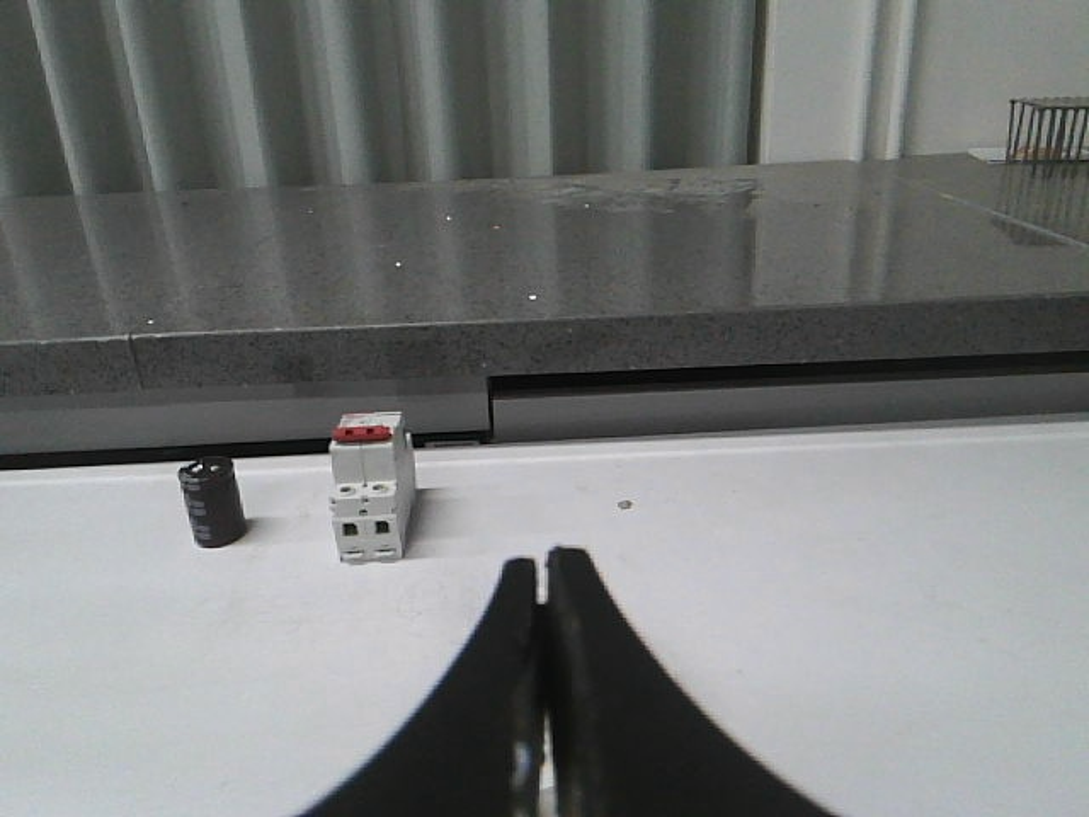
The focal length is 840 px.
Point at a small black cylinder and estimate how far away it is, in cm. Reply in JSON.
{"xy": [210, 489], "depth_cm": 47.7}
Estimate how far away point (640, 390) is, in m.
0.58
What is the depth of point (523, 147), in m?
1.08
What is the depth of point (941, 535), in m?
0.47
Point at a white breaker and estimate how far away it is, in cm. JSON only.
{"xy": [371, 458], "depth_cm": 45.7}
